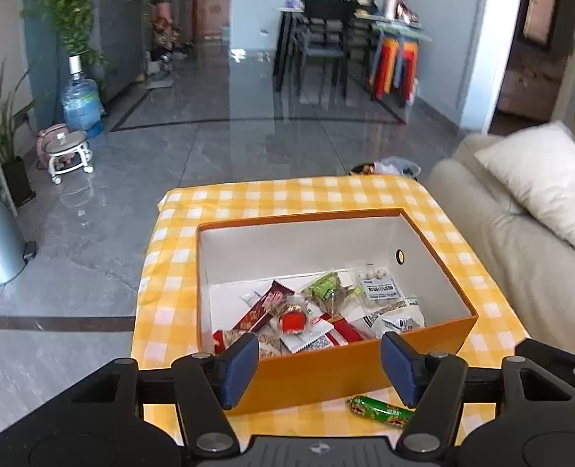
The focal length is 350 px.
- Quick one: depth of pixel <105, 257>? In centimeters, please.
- about 111.5 cm
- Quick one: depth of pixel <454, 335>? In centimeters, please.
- about 33.3 cm
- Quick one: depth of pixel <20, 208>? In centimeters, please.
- about 136.5 cm
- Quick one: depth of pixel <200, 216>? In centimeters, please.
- about 63.7 cm
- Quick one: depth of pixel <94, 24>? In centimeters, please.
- about 186.9 cm
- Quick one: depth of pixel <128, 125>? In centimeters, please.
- about 215.5 cm
